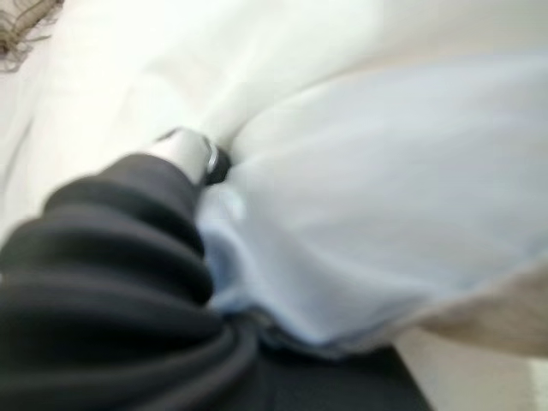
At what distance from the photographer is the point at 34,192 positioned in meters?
0.344

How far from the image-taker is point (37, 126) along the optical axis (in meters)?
0.412
